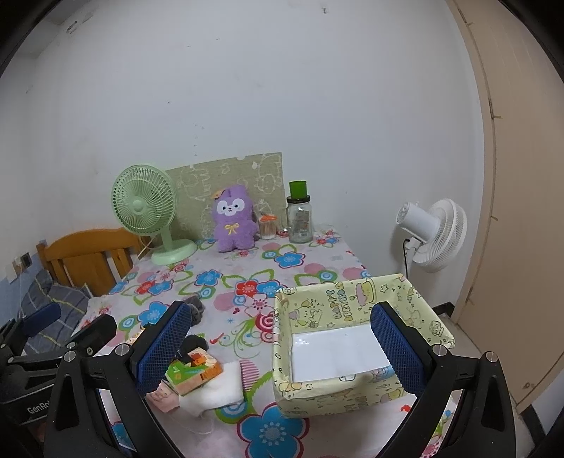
how far away is the spot at pixel (146, 209) from the camera in this shot
(A) 20.4 inches
(B) 88.1 inches
(C) 9.8 inches
(D) 42.3 inches
(A)
How far from the camera would you say the spot at pixel (391, 286) is?
(A) 11.6 inches
(B) 7.0 inches
(A)
Taking depth into account, what's the distance between the spot at pixel (146, 209) and the spot at pixel (164, 265)?
(A) 7.8 inches
(B) 21.8 inches
(C) 13.1 inches
(A)
How far is the spot at pixel (105, 223) from me, looking through this camera?
(A) 16.4 inches
(B) 28.8 inches
(B)
Guess how far the spot at pixel (164, 265) is from the lens.
(A) 99.1 inches
(B) 24.6 inches
(C) 198.8 inches
(D) 49.4 inches
(B)
Using depth, how far is the spot at pixel (317, 204) from the spot at pixel (109, 302)?
(A) 29.6 inches
(B) 49.1 inches
(A)
In the actual world, the spot at pixel (215, 197) is how far from the spot at pixel (391, 286)?
(A) 5.5 inches
(B) 23.9 inches
(C) 11.5 inches
(D) 2.6 inches
(B)
